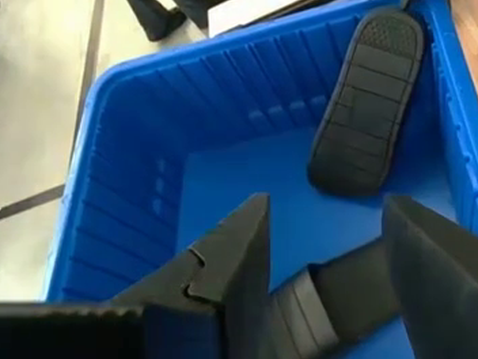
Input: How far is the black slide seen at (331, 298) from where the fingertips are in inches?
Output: Approximately 17.5 inches.
